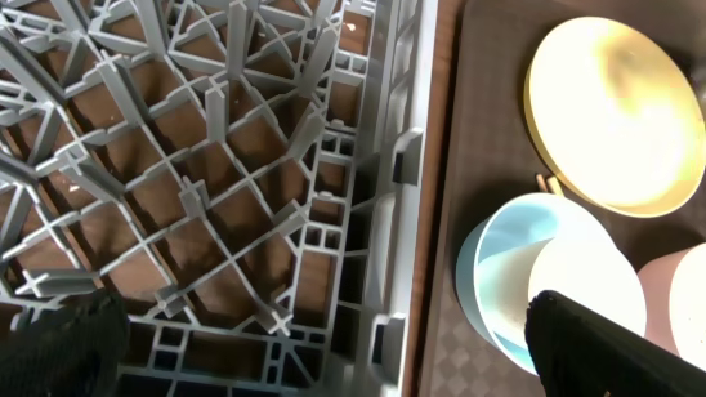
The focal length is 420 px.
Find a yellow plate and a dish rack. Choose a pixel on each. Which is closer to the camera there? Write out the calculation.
Yellow plate: at (612, 111), depth ≈ 38.2 cm
Dish rack: at (166, 145), depth ≈ 28.7 cm
Compare the depths: 28.7 < 38.2
Closer: dish rack
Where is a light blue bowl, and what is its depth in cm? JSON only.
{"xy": [523, 223], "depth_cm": 31.2}
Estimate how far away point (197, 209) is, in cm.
26.6
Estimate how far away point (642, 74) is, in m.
0.393
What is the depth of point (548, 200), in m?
0.293
